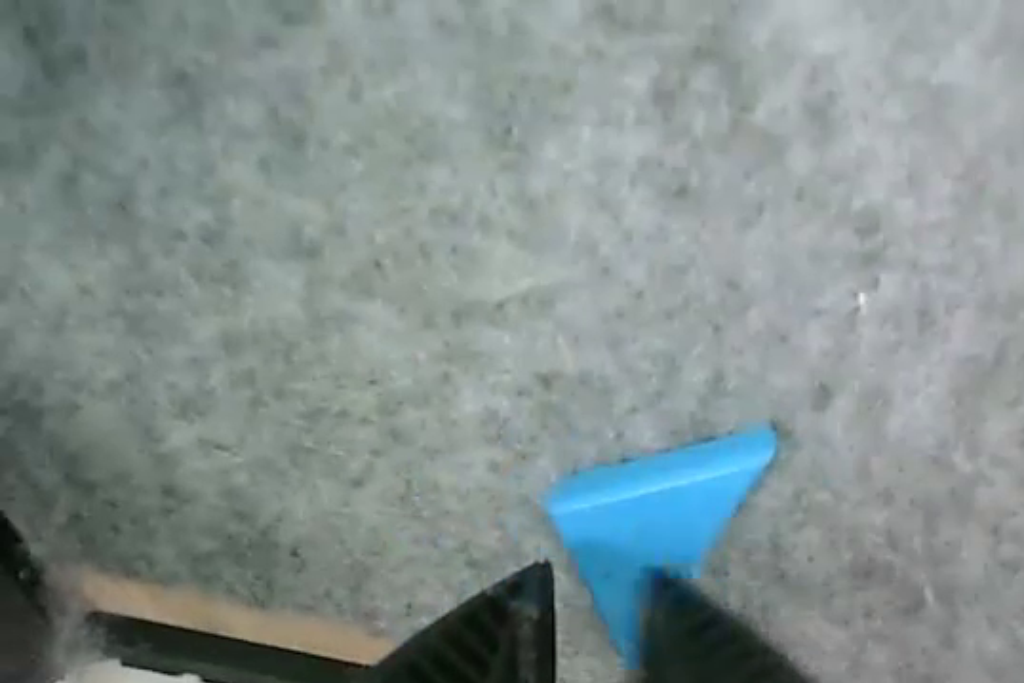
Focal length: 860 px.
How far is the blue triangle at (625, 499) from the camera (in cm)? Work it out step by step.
Actual size ≈ 2.3 cm
Edge pixels: (581, 470), (707, 552)
Size in the image = √((707 − 581)² + (552 − 470)²) = 150 px
Distance from the camera = focal length × actual size / size in the image = 860 × 2.3 / 150 = 13.2 cm
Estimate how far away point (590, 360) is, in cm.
12.4
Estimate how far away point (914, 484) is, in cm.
13.1
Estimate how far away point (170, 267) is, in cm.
12.1
